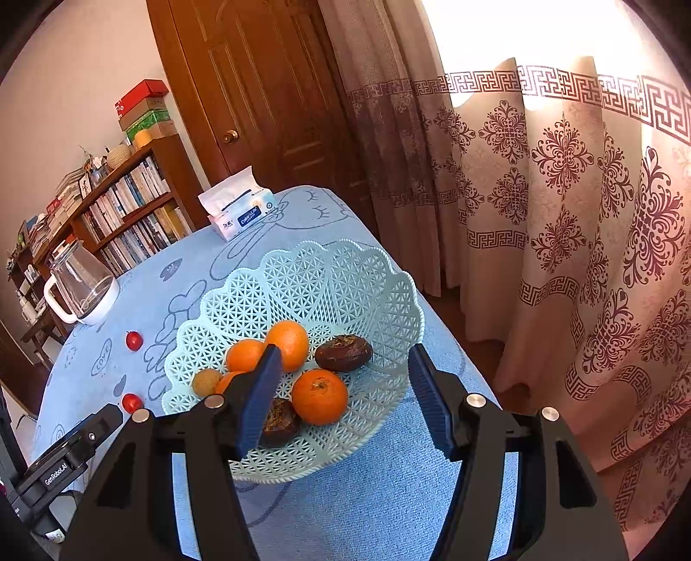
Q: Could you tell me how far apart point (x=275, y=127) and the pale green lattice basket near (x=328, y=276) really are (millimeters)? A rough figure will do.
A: 1129
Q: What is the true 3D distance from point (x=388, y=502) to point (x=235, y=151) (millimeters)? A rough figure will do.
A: 1370
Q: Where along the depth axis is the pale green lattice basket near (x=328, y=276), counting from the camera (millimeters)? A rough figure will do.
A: 257
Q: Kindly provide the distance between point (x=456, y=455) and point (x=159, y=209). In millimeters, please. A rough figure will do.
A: 1386
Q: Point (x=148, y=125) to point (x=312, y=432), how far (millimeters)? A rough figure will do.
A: 1353
